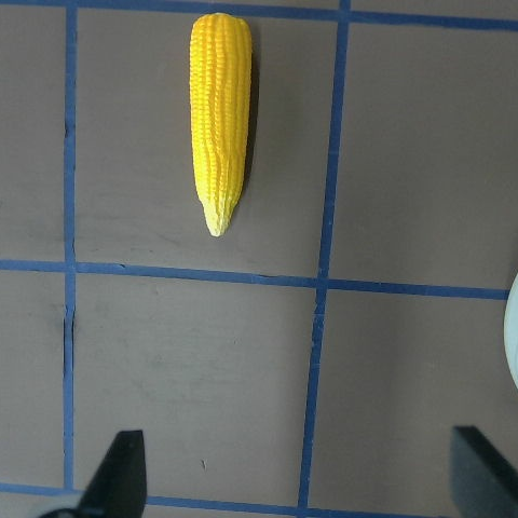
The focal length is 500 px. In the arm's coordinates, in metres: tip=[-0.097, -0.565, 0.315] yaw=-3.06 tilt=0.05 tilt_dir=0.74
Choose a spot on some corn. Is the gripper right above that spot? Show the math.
Corn: pixel (221, 37)
Going straight down, the gripper lands at: (281, 275)
Gap right in the image ~ -0.049 m
Gap up in the image ~ 0.205 m
Image right, in the arm's axes = (cos(yaw), sin(yaw)) = (cos(-3.06), sin(-3.06)) = (-0.997, -0.082)
Image up, in the arm's axes = (-sin(yaw), cos(yaw)) = (0.082, -0.997)
Move = gap right * image right + gap up * image up = -0.049 * (-0.997, -0.082) + 0.205 * (0.082, -0.997) = (0.066, -0.200) m
Target = tip + move = (-0.097, -0.565) + (0.066, -0.200) = (-0.031, -0.765) m
Length of the move = sqrt(0.066**2 + (-0.200)**2) = 0.211 m
Lined up (within 0.02 m)? 0.211 >= 0.02, so no
